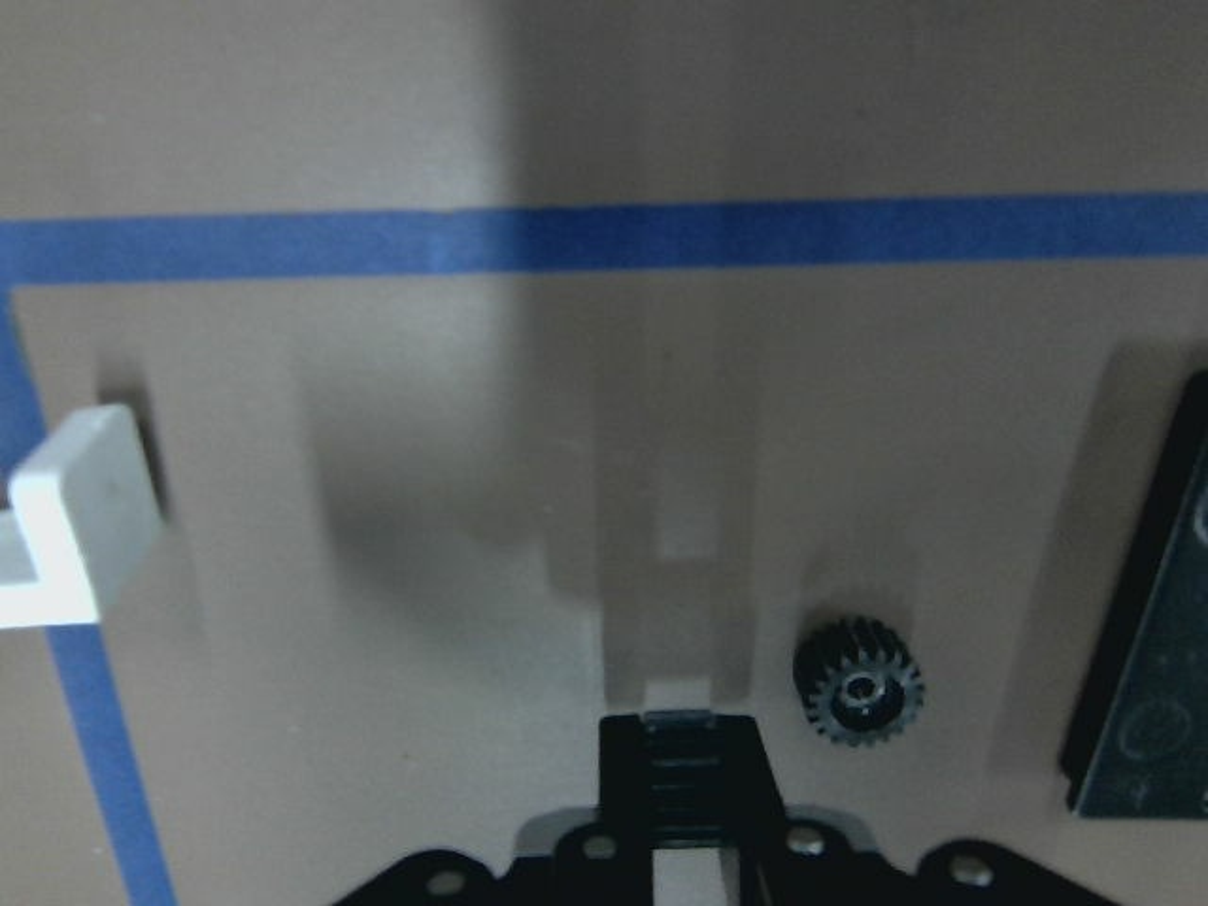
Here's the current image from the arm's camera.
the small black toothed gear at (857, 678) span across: 21 mm
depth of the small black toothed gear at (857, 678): 164 mm
